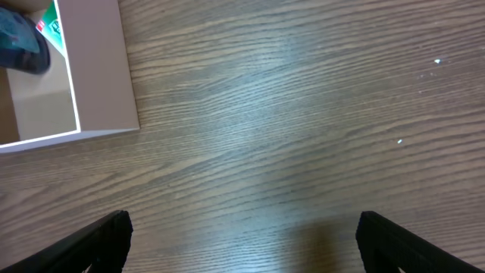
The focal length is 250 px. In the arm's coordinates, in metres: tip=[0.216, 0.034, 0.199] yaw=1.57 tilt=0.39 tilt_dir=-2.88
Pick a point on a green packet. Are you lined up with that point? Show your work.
Green packet: pixel (48, 26)
Going straight down, the gripper lands at: (259, 154)
Error right in the picture ≈ -0.256 m
Error up in the picture ≈ 0.157 m
Picture right, in the arm's axes = (cos(yaw), sin(yaw)) = (cos(1.57), sin(1.57)) = (0.001, 1.000)
Picture up, in the arm's axes = (-sin(yaw), cos(yaw)) = (-1.000, 0.001)
Move = error right * picture right + error up * picture up = -0.256 * (0.001, 1.000) + 0.157 * (-1.000, 0.001) = (-0.157, -0.256) m
Goal = tip + move = (0.216, 0.034) + (-0.157, -0.256) = (0.059, -0.222) m
Length of the move = sqrt((-0.157)^2 + (-0.256)^2) = 0.300 m
Lined up (within 0.02 m)? 0.300 >= 0.02, so no
